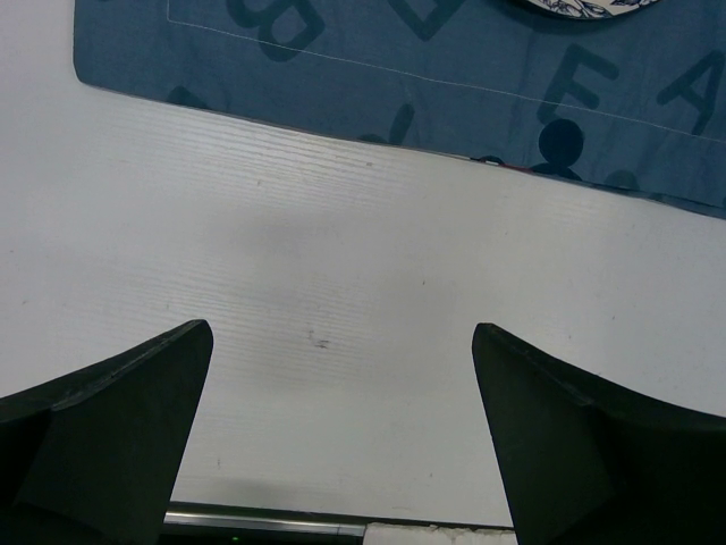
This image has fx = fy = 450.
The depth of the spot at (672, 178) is 0.331 m.
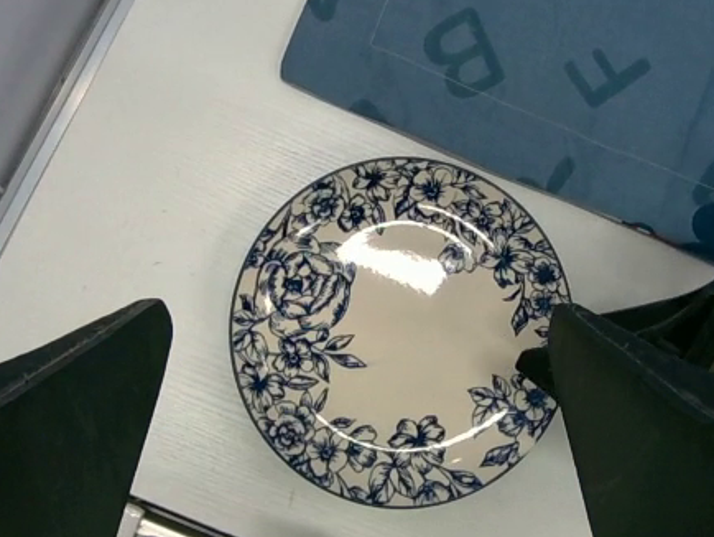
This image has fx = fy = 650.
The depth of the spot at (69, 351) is 0.110 m.
